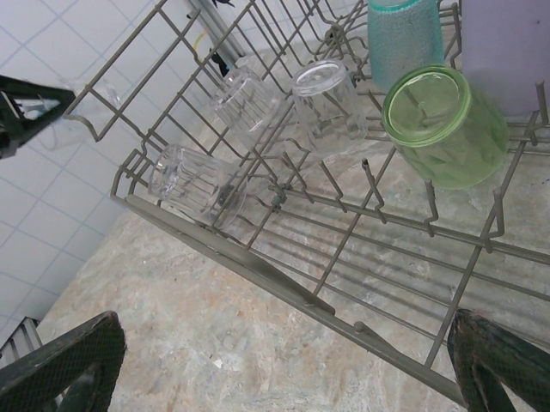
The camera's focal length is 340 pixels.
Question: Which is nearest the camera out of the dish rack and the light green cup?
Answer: the light green cup

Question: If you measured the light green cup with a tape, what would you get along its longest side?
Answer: 108 mm

